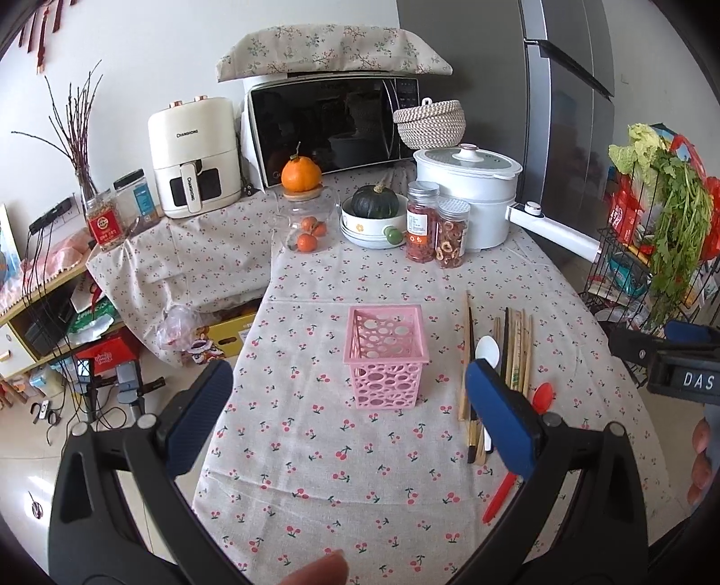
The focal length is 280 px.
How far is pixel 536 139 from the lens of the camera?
0.512 metres

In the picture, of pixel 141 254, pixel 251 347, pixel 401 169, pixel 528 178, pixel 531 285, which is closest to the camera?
pixel 251 347

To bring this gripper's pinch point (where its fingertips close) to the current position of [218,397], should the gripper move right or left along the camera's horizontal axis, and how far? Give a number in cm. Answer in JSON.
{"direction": "left", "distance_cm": 4.8}

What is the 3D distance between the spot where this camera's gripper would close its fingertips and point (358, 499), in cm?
19.2

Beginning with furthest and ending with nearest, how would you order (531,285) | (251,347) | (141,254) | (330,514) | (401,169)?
(401,169), (141,254), (531,285), (251,347), (330,514)

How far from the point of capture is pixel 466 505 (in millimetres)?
185

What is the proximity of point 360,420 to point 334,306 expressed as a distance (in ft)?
0.651

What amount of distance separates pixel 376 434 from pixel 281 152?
581 millimetres

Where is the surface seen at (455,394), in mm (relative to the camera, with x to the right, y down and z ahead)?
(128, 133, 294)

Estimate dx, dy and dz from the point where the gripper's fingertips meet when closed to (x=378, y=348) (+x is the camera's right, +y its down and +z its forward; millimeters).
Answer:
(37, 44, 193)

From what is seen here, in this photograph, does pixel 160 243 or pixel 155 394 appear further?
pixel 155 394

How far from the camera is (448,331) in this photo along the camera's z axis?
37.8 cm

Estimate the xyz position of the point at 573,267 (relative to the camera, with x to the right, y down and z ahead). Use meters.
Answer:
(0.955, -0.068, 0.883)

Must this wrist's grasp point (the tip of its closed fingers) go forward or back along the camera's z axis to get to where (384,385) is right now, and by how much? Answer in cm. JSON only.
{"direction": "forward", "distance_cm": 13.1}

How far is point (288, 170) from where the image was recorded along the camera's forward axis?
1.641 ft

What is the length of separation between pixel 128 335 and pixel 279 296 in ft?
2.289

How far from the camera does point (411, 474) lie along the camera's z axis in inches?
8.84

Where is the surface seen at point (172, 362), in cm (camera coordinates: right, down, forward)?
(-52.4, 23.8, 68.3)

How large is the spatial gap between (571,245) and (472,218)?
0.202m

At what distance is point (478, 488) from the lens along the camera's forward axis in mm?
196

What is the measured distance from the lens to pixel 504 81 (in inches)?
19.77

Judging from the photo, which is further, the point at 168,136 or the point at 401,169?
the point at 401,169

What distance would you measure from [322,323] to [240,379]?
0.486ft

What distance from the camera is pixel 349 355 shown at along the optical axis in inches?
9.59

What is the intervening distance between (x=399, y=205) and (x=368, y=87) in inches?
12.58

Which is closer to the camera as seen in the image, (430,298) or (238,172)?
(430,298)

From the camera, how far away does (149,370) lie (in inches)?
27.83
